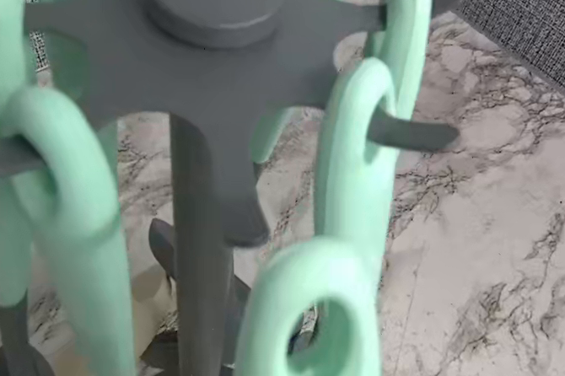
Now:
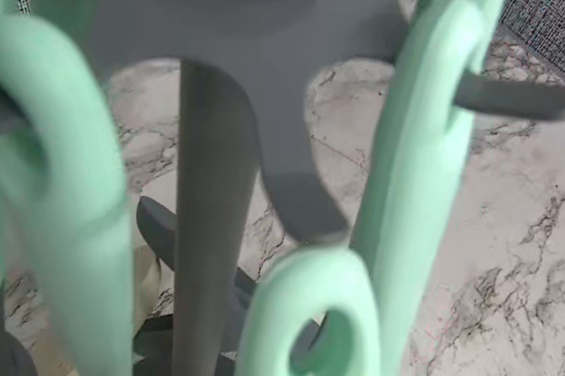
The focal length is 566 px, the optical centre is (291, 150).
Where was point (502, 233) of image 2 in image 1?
[506, 249]
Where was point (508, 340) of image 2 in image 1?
[512, 353]
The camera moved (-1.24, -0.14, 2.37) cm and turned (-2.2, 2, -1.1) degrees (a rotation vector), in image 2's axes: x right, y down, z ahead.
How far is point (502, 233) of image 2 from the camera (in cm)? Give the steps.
Match in image 1: (506, 249)
Lens distortion: small, but non-square pixels can throw off triangulation
Depth ≈ 57.0 cm
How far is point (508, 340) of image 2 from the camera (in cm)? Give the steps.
Match in image 1: (512, 353)
Lens distortion: small, but non-square pixels can throw off triangulation
Depth ≈ 50.4 cm
